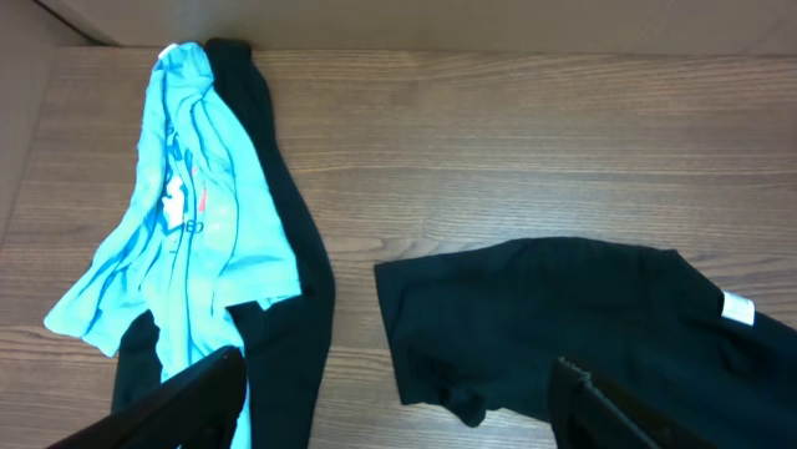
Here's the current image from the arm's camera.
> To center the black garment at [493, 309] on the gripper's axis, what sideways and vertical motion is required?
100 millimeters right, 199 millimeters down
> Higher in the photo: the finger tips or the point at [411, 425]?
The finger tips
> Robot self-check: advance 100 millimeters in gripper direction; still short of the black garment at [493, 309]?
Yes
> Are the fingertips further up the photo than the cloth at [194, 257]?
No
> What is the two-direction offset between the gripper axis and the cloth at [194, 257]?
219 millimeters left, 148 millimeters down
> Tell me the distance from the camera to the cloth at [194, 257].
~431 millimeters
